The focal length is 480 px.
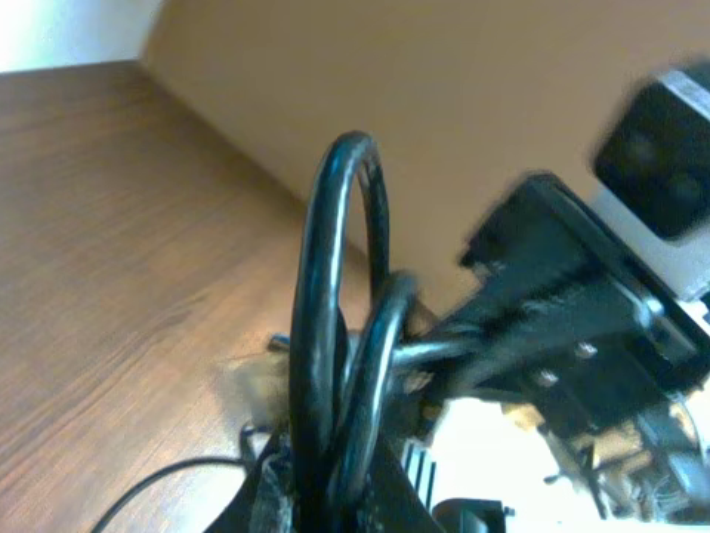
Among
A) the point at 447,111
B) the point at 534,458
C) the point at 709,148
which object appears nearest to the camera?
the point at 709,148

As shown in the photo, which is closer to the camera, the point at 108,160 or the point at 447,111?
the point at 108,160

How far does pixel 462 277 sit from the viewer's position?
906 mm

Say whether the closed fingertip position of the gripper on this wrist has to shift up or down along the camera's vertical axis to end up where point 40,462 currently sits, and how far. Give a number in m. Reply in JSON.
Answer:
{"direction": "down", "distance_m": 0.125}

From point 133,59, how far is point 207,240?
0.46m

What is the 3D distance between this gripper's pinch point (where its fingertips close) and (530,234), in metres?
0.13

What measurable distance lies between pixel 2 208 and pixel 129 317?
18.3 centimetres

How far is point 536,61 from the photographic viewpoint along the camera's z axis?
28.66 inches

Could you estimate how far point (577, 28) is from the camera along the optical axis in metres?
0.70

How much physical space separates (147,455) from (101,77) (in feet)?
2.12

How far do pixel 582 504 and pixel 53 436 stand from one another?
108.56 inches

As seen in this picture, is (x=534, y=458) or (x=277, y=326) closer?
(x=277, y=326)

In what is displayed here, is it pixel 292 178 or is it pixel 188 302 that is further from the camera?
pixel 292 178

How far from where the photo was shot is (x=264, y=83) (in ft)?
2.82

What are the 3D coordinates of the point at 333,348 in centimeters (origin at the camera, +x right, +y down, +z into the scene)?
(-0.3, 1.3, 7.4)

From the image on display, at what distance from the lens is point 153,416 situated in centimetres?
46.2

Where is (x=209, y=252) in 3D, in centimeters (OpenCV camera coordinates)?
(-20.5, -2.0, 66.8)

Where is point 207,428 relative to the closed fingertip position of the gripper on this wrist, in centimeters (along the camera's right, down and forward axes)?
(-14.8, 13.4, 39.5)

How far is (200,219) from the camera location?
0.70 metres

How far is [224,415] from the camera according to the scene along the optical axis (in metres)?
0.51

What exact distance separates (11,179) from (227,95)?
0.44 metres

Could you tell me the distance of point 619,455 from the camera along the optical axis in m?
2.75

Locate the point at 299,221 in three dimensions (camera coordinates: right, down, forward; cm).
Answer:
(-10.2, -8.2, 87.5)

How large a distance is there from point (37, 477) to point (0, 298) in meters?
0.18

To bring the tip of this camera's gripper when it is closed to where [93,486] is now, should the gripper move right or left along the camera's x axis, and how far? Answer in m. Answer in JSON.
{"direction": "left", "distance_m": 0.215}

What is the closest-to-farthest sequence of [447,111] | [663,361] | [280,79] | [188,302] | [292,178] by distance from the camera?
[663,361], [188,302], [447,111], [280,79], [292,178]

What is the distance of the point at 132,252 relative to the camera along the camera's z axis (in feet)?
1.91
